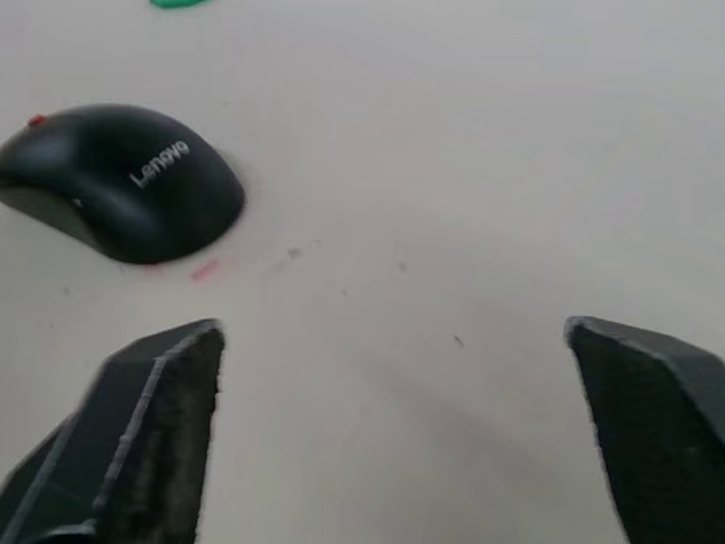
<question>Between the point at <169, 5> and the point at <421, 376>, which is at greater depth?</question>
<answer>point at <169, 5></answer>
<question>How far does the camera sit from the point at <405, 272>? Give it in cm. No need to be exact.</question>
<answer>21</answer>
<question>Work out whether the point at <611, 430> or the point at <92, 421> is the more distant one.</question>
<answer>point at <611, 430></answer>
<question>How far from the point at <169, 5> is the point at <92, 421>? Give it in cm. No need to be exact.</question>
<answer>45</answer>
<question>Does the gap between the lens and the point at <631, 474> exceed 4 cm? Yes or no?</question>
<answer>yes</answer>
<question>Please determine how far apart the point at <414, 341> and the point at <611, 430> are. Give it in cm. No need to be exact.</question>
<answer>10</answer>
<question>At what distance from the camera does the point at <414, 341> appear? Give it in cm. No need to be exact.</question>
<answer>19</answer>
